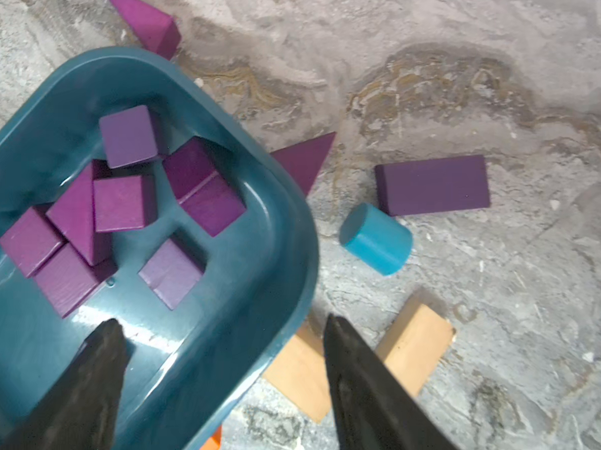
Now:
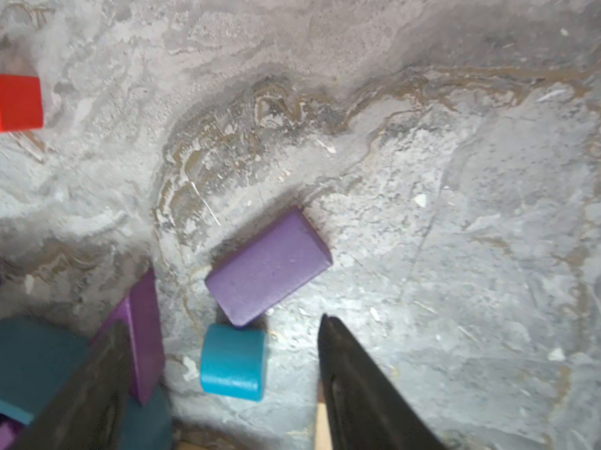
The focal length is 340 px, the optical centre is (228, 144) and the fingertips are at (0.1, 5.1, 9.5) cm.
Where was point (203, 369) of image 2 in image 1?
[361, 230]
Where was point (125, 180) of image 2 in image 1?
[342, 59]
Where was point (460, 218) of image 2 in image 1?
[573, 231]
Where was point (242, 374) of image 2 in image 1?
[390, 249]
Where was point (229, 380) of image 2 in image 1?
[378, 248]
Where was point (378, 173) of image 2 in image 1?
[536, 170]
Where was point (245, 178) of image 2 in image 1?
[441, 116]
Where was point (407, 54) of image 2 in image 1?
[594, 106]
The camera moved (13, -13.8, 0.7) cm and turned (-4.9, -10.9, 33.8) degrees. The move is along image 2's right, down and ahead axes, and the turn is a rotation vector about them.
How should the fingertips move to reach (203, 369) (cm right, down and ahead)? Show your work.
Same point in image 1: (361, 230)
Lens distortion: small
With the camera's turn undone = (361, 230) rotated by (4.9, 10.9, -33.8) degrees = (458, 92)
Disparity in y = 92 - 369 = -277 px
Pixels from centre = 92 - 144 = -52 px
Depth = (focal length · move down - pixels from centre · move ahead) / disparity = (340 · (-13.8) - (-52) · 0.7) / (-277) = (-4692 - (-36.4)) / (-277) = -4655.6 / (-277) = 16.8 cm
Right of the camera ≈ -1.2 cm
Down from the camera ≈ 10.4 cm
Offset = (right, down, depth) - fingertips = (-1.2, 10.4, 16.8) - (0.1, 5.1, 9.5) = (-1.3, 5.3, 7.3) cm
If I closed now, would that point be between the fingertips? no
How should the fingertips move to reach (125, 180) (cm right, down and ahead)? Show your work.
Same point in image 1: (342, 59)
Lens distortion: small
With the camera's turn undone = (342, 59) rotated by (4.9, 10.9, -33.8) degrees = (336, -53)
Disparity in y = -53 - 180 = -233 px
Pixels from centre = -53 - 144 = -197 px
Depth = (focal length · move down - pixels from centre · move ahead) / disparity = (340 · (-13.8) - (-197) · 0.7) / (-233) = (-4692 - (-137.9)) / (-233) = -4554.1 / (-233) = 19.5 cm
Right of the camera ≈ -5.9 cm
Down from the camera ≈ 1.9 cm
Offset = (right, down, depth) - fingertips = (-5.9, 1.9, 19.5) - (0.1, 5.1, 9.5) = (-6.0, -3.2, 10.0) cm
If I closed now, would that point be between the fingertips? no
